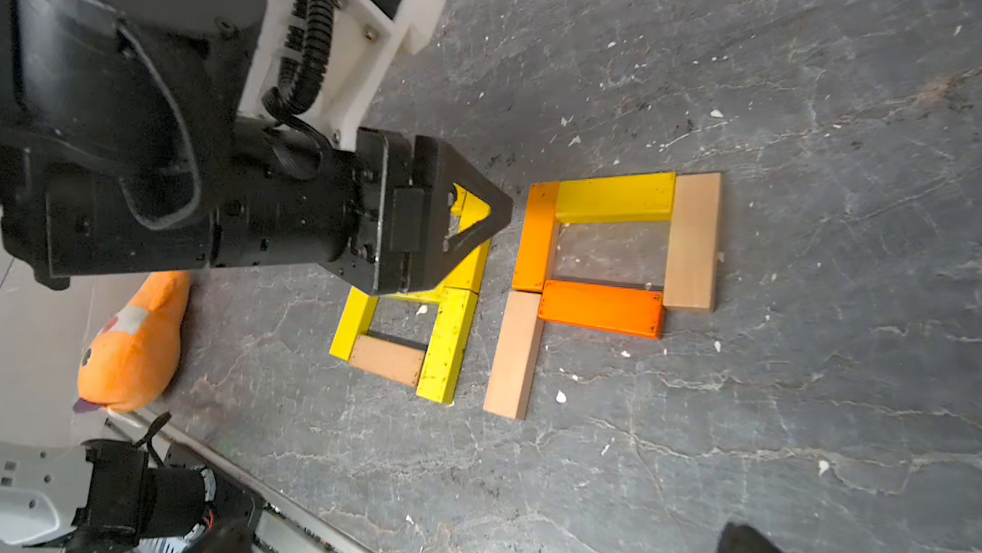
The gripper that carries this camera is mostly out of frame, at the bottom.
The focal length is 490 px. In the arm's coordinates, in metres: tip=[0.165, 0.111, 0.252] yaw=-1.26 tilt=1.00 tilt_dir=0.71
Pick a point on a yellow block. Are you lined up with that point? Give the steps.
Yellow block: at (629, 198)
Spot straight below the gripper: (709, 521)
Offset right in the picture ≈ -0.019 m
Offset up in the picture ≈ 0.202 m
Picture right, in the arm's axes = (cos(yaw), sin(yaw)) = (cos(-1.26), sin(-1.26)) = (0.306, -0.952)
Picture up, in the arm's axes = (-sin(yaw), cos(yaw)) = (0.952, 0.306)
Move = offset right × picture right + offset up × picture up = -0.019 × (0.306, -0.952) + 0.202 × (0.952, 0.306) = (0.186, 0.080) m
Target = tip + move = (0.165, 0.111) + (0.186, 0.080) = (0.351, 0.191) m
Length of the move = √(0.186² + 0.080²) = 0.202 m
Lined up (within 0.02 m)? 0.202 ≥ 0.02, so no
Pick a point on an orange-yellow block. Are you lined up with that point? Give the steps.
Orange-yellow block: at (615, 310)
Spot straight below the gripper: (709, 521)
Offset right in the picture ≈ -0.039 m
Offset up in the picture ≈ 0.124 m
Picture right, in the arm's axes = (cos(yaw), sin(yaw)) = (cos(-1.26), sin(-1.26)) = (0.306, -0.952)
Picture up, in the arm's axes = (-sin(yaw), cos(yaw)) = (0.952, 0.306)
Move = offset right × picture right + offset up × picture up = -0.039 × (0.306, -0.952) + 0.124 × (0.952, 0.306) = (0.106, 0.075) m
Target = tip + move = (0.165, 0.111) + (0.106, 0.075) = (0.271, 0.186) m
Length of the move = √(0.106² + 0.075²) = 0.130 m
Lined up (within 0.02 m)? 0.130 ≥ 0.02, so no
